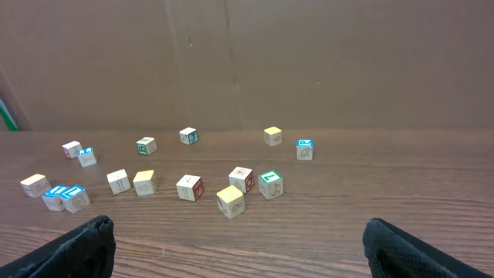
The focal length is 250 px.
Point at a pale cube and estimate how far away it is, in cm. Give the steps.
Location: (270, 177)
Edge pixels: (269, 171), (272, 198)
Size in pixels = sqrt((272 - 269)**2 + (198 - 171)**2) = 27 px
Actual size ~ 4.2 cm
Depth = focal length * actual size / size in pixels = 250 * 4.2 / 27 = 38.9 cm
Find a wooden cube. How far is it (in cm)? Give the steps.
Location: (230, 195)
Edge pixels: (224, 189), (238, 214)
Size in pixels = sqrt((238 - 224)**2 + (214 - 189)**2) = 29 px
Actual size ~ 4.0 cm
Depth = focal length * actual size / size in pixels = 250 * 4.0 / 29 = 34.5 cm
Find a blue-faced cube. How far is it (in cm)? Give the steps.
Location: (304, 143)
Edge pixels: (304, 139), (304, 159)
Size in pixels = 159 - 139 = 20 px
Actual size ~ 3.9 cm
Depth = focal length * actual size / size in pixels = 250 * 3.9 / 20 = 48.8 cm
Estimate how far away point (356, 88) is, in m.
0.56
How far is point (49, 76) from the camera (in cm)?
75.4
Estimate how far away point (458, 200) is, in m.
0.35
